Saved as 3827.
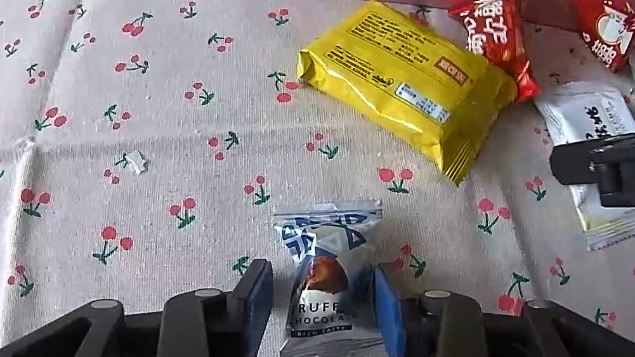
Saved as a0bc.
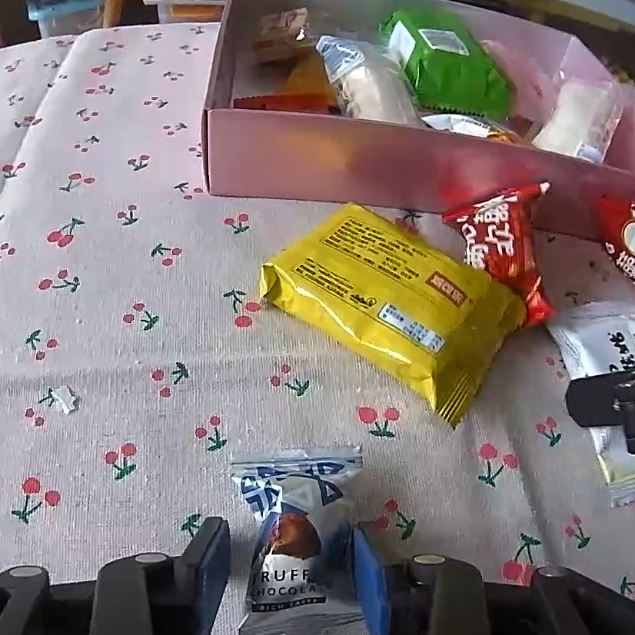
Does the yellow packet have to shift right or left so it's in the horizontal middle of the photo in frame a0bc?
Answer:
left
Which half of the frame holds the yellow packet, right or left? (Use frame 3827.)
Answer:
right
